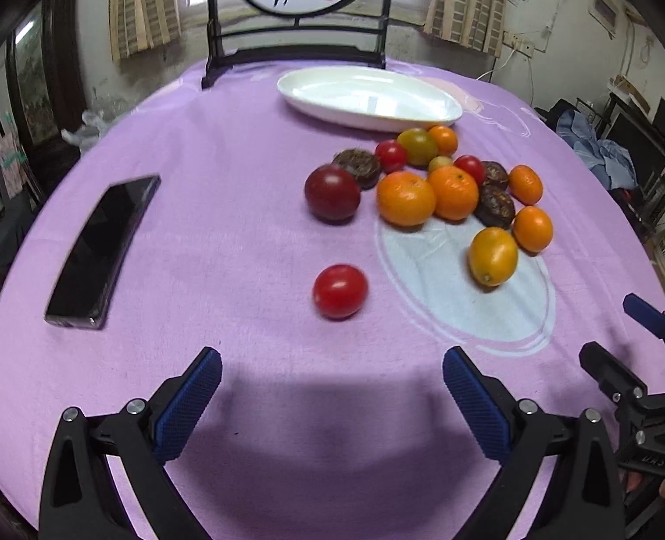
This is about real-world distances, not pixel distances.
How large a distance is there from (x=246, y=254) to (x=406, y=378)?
0.404 feet

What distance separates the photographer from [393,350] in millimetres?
138

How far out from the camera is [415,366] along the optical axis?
0.133 metres

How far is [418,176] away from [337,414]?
6.43 inches

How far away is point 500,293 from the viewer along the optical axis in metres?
0.164

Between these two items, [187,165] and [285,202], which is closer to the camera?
[285,202]

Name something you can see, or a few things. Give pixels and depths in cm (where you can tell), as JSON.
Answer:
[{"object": "dark red tomato", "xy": [331, 193], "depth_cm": 16.9}, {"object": "lone red tomato", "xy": [339, 291], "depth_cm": 13.4}, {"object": "yellow-orange fruit", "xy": [493, 256], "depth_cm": 14.7}, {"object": "empty white oval plate", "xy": [440, 114]}, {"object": "black phone", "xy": [103, 250], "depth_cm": 15.6}]

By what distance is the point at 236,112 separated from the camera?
297 millimetres

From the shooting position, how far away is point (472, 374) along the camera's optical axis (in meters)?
0.083

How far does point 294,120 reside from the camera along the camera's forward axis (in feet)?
0.932

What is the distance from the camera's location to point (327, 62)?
0.456 m

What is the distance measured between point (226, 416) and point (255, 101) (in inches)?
15.09

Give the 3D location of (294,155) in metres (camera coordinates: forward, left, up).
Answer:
(0.237, 0.035, 0.108)

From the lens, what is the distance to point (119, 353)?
4.78 inches

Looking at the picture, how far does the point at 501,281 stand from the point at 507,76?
1.355 metres

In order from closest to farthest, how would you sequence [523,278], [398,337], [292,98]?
[398,337] < [523,278] < [292,98]

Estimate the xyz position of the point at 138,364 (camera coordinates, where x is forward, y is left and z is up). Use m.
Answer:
(0.120, 0.113, -0.054)

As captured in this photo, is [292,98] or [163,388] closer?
[163,388]
